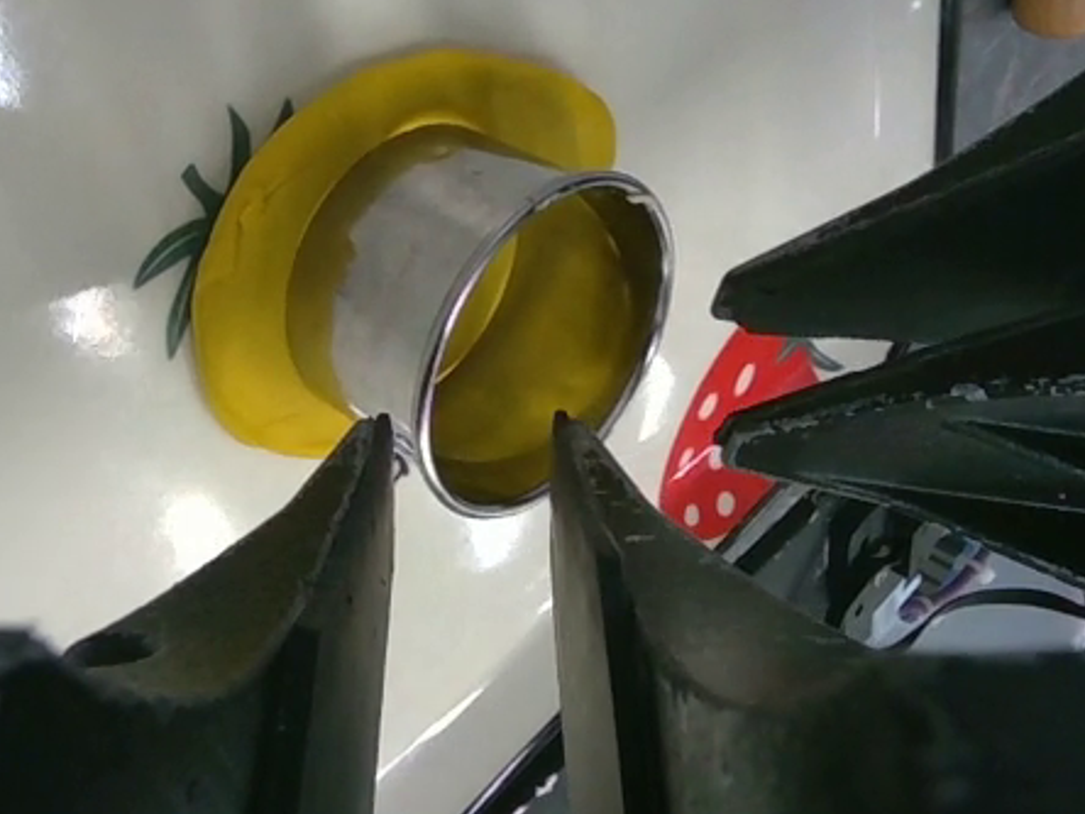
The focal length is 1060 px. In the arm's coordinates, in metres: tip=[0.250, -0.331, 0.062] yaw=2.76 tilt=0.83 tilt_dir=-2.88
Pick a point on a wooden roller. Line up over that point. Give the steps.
Wooden roller: pixel (1054, 15)
Going straight down, the gripper lands at: (365, 374)
Gap right in the picture: about 0.273 m
Gap up in the picture: about 0.026 m
Picture right, in the arm's axes = (cos(yaw), sin(yaw)) = (cos(2.76), sin(2.76)) = (-0.928, 0.372)
Picture up, in the arm's axes = (-sin(yaw), cos(yaw)) = (-0.372, -0.928)
Move = gap right * picture right + gap up * picture up = 0.273 * (-0.928, 0.372) + 0.026 * (-0.372, -0.928) = (-0.263, 0.077) m
Goal = tip + move = (0.250, -0.331) + (-0.263, 0.077) = (-0.013, -0.254) m
Length of the move = sqrt((-0.263)^2 + 0.077^2) = 0.274 m
Lined up already (within 0.02 m)? 0.274 >= 0.02, so no
